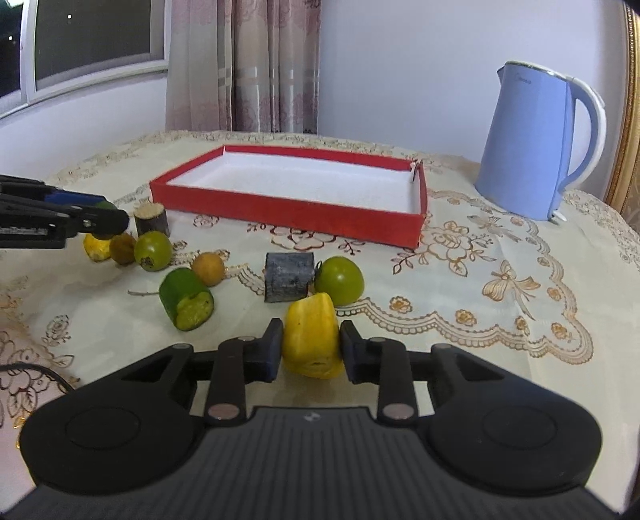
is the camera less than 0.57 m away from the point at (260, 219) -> Yes
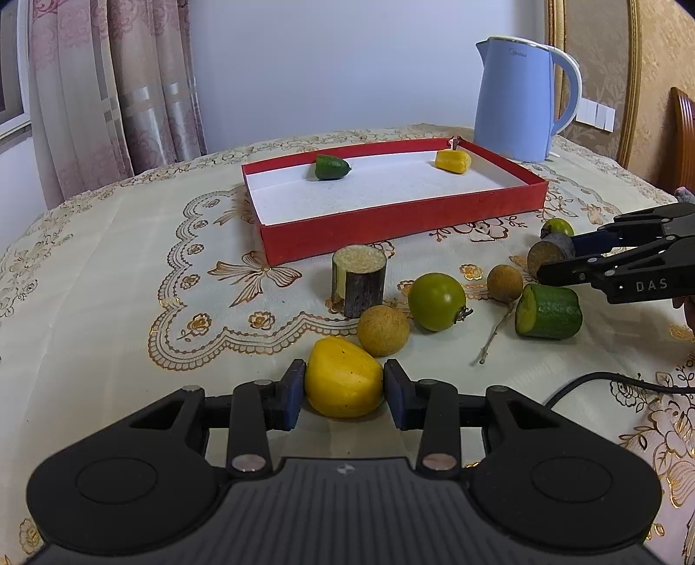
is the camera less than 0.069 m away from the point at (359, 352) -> No
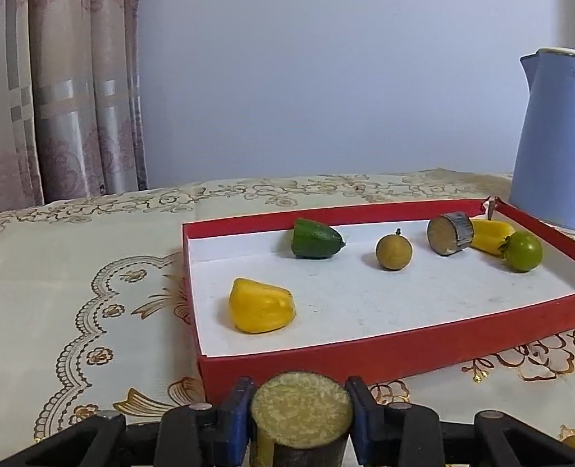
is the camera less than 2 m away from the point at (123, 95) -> Yes
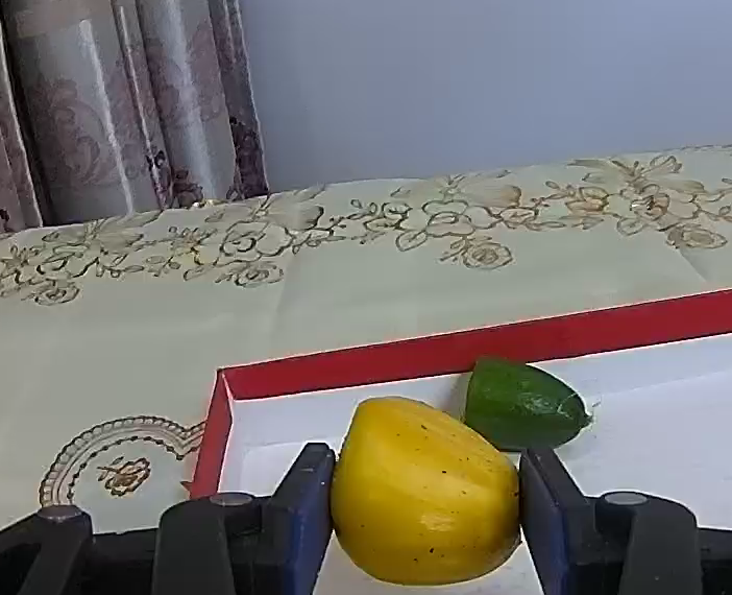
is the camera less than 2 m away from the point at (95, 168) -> Yes
